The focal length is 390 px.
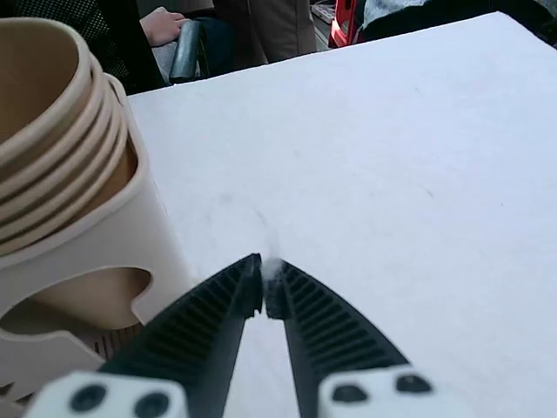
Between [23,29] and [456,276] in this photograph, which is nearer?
[23,29]

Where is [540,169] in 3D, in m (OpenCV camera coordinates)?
(0.210, -0.026, 0.311)

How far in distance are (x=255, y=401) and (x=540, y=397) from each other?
0.155 m

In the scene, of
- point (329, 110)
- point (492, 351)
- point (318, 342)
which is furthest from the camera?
point (329, 110)

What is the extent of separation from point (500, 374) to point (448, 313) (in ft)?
0.133

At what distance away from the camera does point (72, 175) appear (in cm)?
10.0

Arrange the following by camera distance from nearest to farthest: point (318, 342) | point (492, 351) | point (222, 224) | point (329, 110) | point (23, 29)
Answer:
point (318, 342) < point (23, 29) < point (492, 351) < point (222, 224) < point (329, 110)

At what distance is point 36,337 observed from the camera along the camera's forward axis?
5.43 inches

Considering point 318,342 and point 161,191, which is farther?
point 161,191

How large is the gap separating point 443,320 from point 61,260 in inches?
8.50

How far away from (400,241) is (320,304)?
187mm

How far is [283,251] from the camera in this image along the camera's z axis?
279mm

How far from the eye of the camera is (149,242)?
0.130m

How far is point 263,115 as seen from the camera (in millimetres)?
372

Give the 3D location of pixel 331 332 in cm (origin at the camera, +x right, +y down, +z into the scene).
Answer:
(1.4, 3.1, 9.5)

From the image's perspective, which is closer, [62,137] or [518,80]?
[62,137]

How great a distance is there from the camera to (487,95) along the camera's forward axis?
0.370 meters

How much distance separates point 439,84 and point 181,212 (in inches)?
10.79

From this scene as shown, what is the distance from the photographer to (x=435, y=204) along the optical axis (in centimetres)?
29.6

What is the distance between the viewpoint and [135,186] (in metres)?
0.111

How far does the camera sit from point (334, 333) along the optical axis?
0.094 meters

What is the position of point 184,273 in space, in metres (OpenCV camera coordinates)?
(-0.037, 0.029, 0.165)

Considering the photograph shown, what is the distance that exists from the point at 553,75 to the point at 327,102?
22.2 cm
